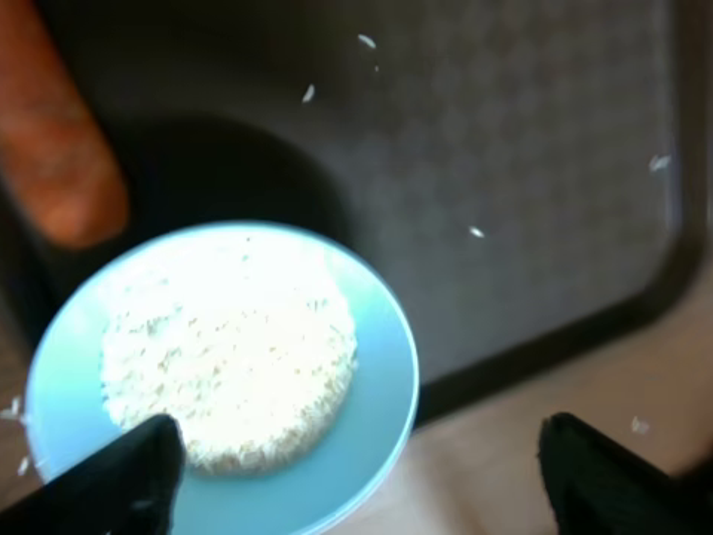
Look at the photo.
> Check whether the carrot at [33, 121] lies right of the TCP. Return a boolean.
False
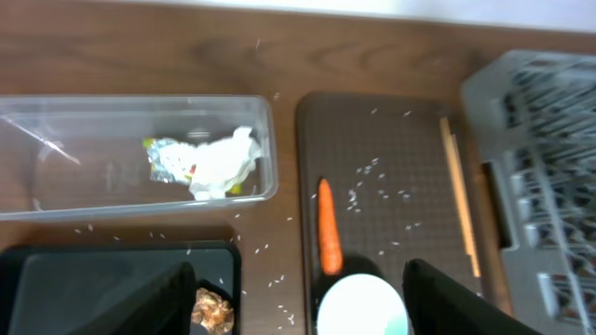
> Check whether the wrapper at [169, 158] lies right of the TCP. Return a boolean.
False
